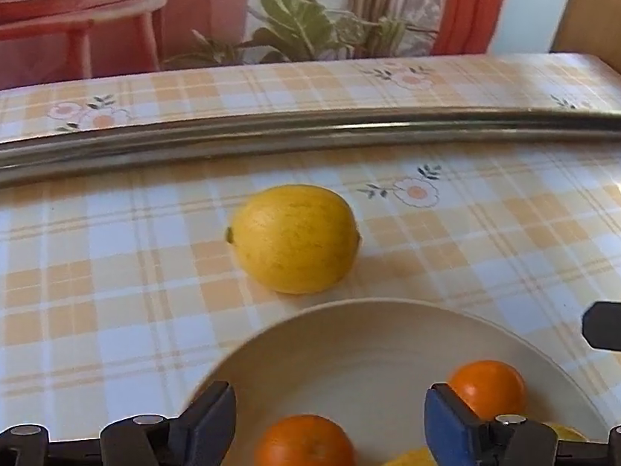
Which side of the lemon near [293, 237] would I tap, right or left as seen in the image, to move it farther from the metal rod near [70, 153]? Left
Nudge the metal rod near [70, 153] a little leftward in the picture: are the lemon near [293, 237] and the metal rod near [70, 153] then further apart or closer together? Further apart
